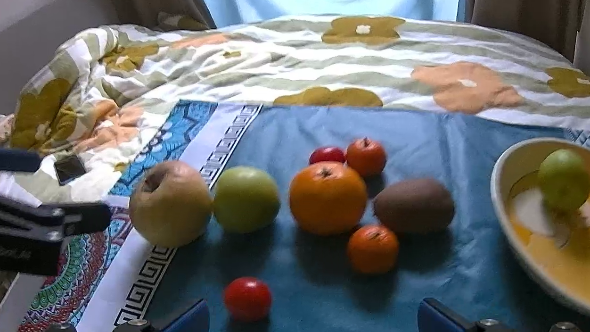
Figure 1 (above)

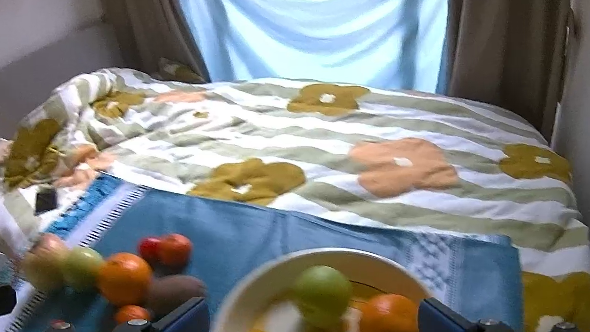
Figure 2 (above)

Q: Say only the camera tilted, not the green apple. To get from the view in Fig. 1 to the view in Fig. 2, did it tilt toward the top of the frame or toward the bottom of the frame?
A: toward the top of the frame
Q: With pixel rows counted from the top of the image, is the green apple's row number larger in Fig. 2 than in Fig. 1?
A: yes
